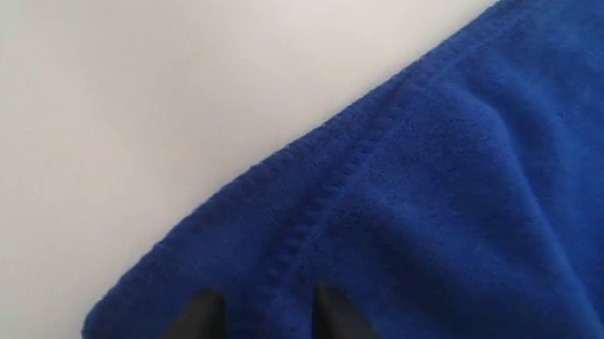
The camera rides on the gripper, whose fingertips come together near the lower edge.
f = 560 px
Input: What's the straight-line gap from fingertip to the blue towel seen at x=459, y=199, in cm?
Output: roughly 6.7 centimeters
